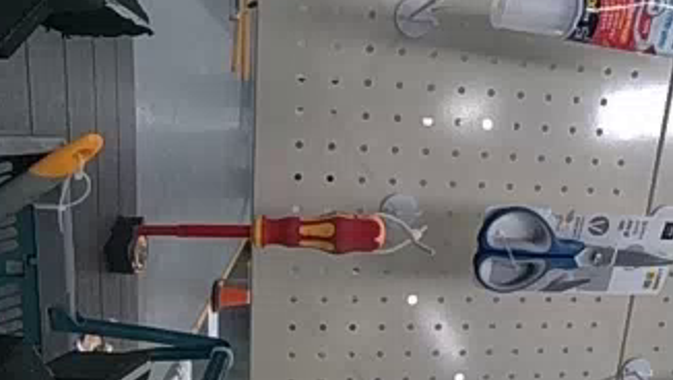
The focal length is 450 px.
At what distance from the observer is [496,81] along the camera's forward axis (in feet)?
1.336

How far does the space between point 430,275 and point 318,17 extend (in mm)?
259

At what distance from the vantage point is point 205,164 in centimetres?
199.7

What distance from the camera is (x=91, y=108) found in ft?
2.253

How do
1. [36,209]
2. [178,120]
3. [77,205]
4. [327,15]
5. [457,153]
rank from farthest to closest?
[178,120], [77,205], [457,153], [327,15], [36,209]

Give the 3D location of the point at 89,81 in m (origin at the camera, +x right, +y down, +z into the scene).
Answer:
(-0.357, -0.157, 0.676)

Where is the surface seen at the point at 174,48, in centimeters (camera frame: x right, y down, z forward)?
(-58.0, -51.0, 166.5)

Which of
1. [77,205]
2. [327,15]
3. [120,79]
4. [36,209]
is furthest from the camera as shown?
[120,79]

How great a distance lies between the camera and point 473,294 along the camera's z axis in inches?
17.28

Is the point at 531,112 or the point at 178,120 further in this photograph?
the point at 178,120

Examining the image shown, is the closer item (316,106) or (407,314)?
(316,106)

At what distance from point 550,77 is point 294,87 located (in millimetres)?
238

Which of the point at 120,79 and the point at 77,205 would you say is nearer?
the point at 77,205

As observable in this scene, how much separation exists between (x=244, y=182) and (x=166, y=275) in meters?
0.955

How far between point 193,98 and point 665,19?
5.767ft

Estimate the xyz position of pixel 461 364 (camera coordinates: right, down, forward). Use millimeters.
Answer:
(130, 181, 450)

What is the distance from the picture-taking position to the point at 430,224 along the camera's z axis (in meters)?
0.424

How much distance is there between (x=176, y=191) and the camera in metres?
1.685

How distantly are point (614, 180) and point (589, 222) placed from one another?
0.119 meters

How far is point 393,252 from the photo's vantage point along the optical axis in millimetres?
426

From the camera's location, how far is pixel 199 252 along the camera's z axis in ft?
6.538

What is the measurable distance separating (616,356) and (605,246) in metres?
0.198

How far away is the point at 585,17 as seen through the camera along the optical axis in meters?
0.313
